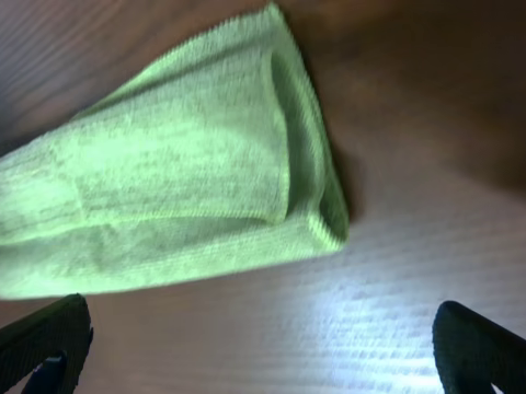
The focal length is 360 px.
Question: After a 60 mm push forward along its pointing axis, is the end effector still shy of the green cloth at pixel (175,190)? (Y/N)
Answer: Y

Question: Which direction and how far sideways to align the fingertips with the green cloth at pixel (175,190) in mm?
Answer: left by 43 mm

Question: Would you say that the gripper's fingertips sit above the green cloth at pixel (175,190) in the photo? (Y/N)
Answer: N

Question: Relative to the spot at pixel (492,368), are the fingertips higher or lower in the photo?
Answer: higher

